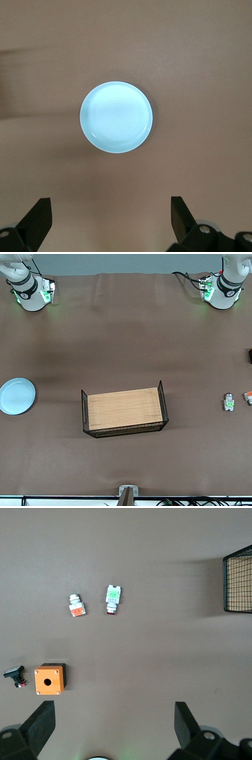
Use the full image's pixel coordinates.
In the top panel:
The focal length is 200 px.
<question>So how far away from us is the pale-blue plate @ 116,116 in this picture, in centimetres? Answer in a sentence.</question>
<answer>In this image, the depth of the pale-blue plate @ 116,116 is roughly 52.4 centimeters.</answer>
